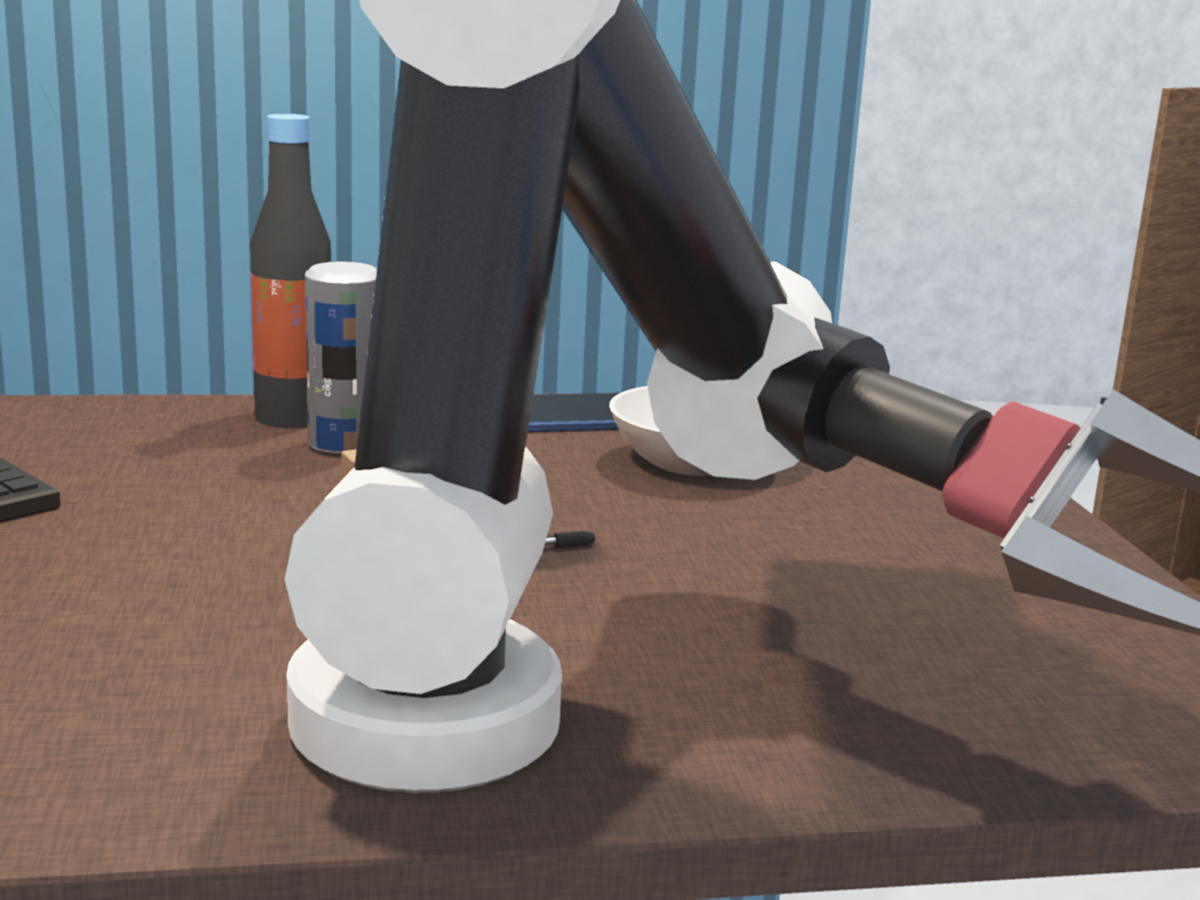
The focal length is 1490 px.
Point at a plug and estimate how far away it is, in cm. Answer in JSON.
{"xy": [571, 539], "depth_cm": 93.6}
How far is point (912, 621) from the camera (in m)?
0.860
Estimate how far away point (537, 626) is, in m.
0.830
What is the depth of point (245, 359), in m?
1.512
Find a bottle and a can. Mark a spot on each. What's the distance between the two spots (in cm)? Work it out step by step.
Bottle: pixel (282, 275), depth ≈ 110.1 cm
Can: pixel (336, 351), depth ≈ 105.4 cm
Difference across the image ≈ 7.6 cm
Depth difference = 110.1 - 105.4 = 4.7 cm
Total distance = √(difference across the image² + depth difference²) = √(7.6² + 4.7²) = 8.9 cm
